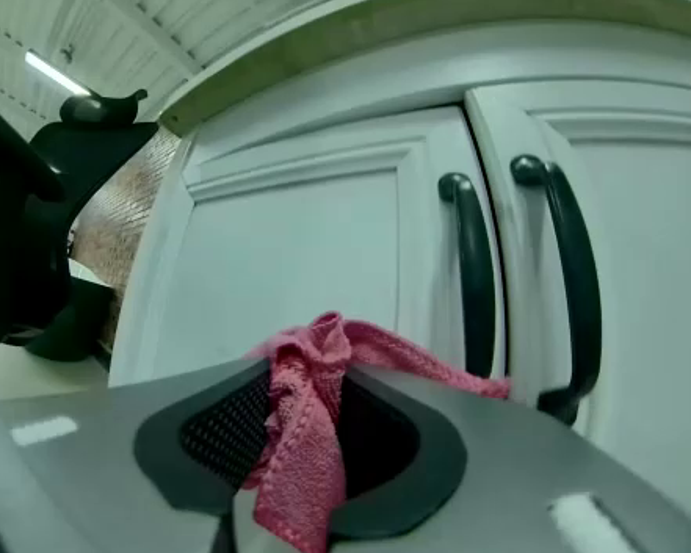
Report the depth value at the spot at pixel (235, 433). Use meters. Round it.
around 0.08 m
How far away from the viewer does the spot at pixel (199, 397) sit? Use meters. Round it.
around 0.06 m
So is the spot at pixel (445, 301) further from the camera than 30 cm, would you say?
no
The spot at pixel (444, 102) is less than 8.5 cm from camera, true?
no
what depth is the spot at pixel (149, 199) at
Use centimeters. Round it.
around 128 cm
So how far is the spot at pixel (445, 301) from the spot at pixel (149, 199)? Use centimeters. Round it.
around 194 cm
